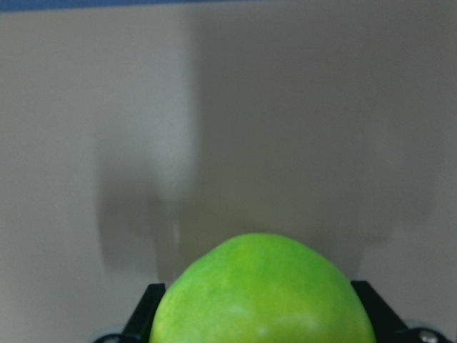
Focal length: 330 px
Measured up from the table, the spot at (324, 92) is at 0.0 inches.
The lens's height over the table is 5.3 inches.
